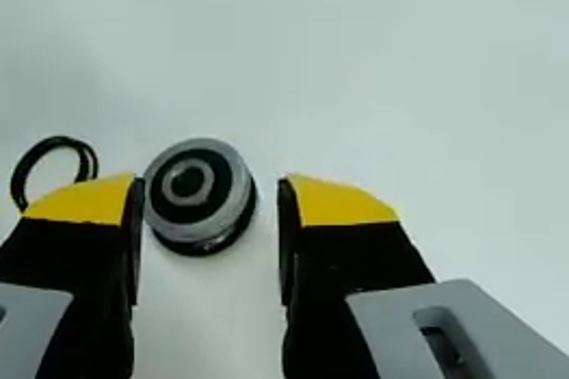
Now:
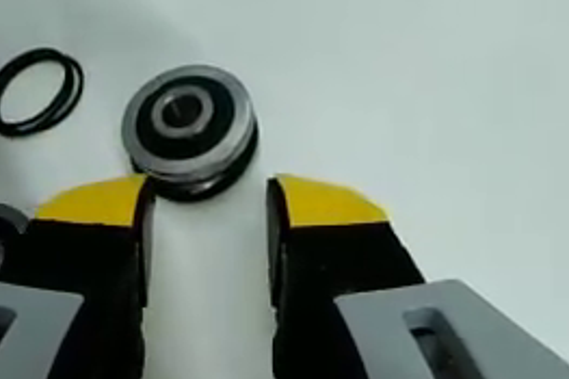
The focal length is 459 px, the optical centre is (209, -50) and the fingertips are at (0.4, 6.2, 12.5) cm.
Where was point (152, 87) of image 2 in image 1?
[160, 162]
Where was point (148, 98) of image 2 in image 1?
[157, 172]
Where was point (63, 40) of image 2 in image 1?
[72, 124]
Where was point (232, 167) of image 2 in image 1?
[236, 223]
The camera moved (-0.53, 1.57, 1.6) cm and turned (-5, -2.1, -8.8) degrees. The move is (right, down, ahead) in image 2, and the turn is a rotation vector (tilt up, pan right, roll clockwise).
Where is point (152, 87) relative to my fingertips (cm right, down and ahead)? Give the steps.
Match in image 1: (160, 162)
Lens distortion: too large to triangulate
Depth by eye: about 14.6 cm
Right of the camera: about -1.9 cm
Down from the camera: about 4.5 cm
From the fingertips = (right, down, depth) - fingertips = (-1.9, 4.5, 14.6) - (0.4, 6.2, 12.5) = (-2.3, -1.7, 2.1) cm
Between the fingers? no
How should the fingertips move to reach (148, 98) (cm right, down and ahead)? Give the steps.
Match in image 1: (157, 172)
Lens distortion: too large to triangulate
Depth by eye: about 14.2 cm
Right of the camera: about -2.0 cm
Down from the camera: about 4.8 cm
From the fingertips = (right, down, depth) - fingertips = (-2.0, 4.8, 14.2) - (0.4, 6.2, 12.5) = (-2.4, -1.4, 1.7) cm
Between the fingers? no
